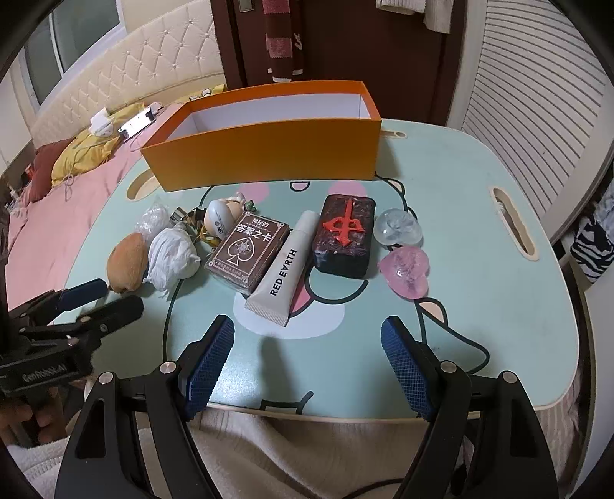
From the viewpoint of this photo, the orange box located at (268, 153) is 0.20 metres away.
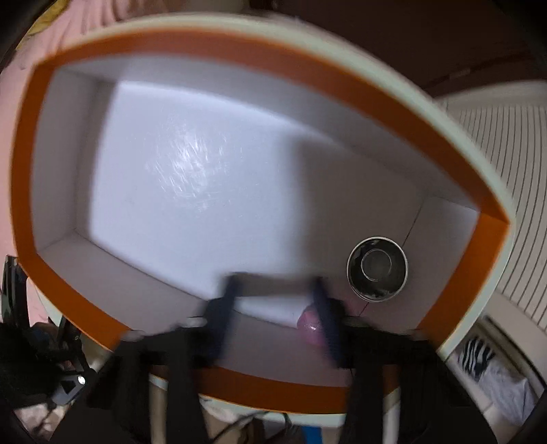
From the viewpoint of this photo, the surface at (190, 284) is 0.13 metres away.
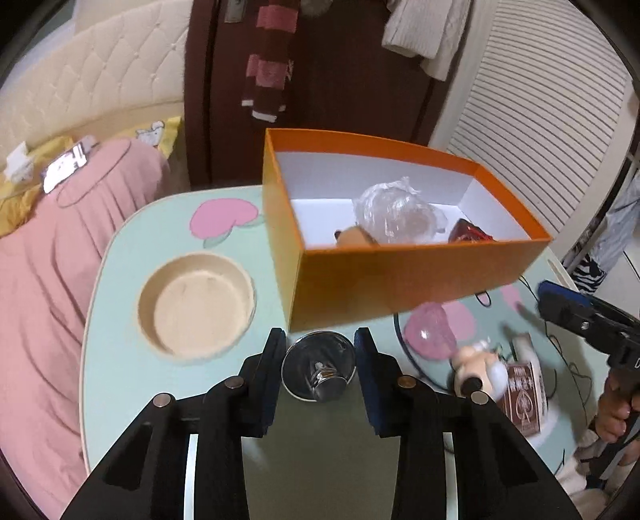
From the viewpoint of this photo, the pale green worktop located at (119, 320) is 0.12 metres away.
